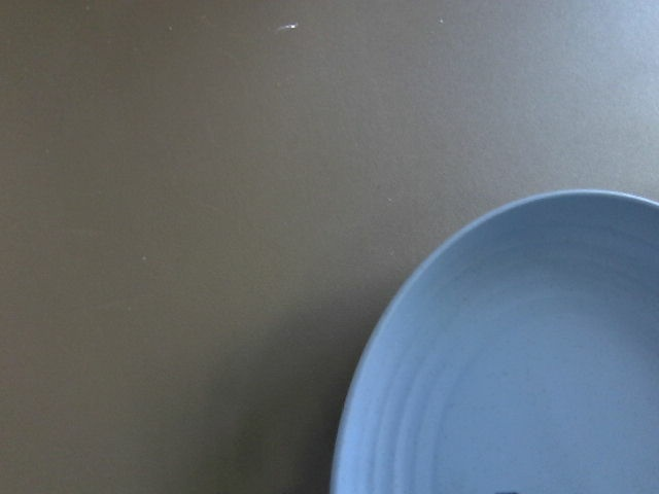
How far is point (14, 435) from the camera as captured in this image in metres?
0.151

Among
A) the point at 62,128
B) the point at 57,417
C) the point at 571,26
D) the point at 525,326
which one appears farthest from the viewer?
the point at 571,26

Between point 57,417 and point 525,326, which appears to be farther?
point 525,326

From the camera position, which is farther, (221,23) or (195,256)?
(221,23)

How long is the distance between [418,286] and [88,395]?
11.7 centimetres

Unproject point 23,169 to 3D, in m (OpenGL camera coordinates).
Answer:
(-0.109, 0.029, -0.169)

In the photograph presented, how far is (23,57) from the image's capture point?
178 mm

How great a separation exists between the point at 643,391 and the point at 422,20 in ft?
0.633

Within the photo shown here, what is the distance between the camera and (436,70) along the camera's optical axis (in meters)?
0.222

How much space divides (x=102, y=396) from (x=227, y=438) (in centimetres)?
4.4

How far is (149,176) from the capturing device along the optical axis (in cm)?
18.0

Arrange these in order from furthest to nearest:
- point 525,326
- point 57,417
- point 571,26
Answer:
point 571,26, point 525,326, point 57,417

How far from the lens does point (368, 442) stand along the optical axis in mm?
163

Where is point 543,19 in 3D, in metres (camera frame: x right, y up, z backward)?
(0.110, 0.119, -0.245)

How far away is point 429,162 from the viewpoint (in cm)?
21.0

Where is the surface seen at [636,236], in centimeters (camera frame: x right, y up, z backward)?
(13.0, 0.6, -20.2)

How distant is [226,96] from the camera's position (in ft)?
0.637

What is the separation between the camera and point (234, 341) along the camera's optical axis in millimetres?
174

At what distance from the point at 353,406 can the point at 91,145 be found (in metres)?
0.133

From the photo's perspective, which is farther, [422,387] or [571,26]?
[571,26]

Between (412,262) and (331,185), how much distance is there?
0.046m

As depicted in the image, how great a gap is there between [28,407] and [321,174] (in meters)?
0.132

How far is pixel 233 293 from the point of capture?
0.582 ft
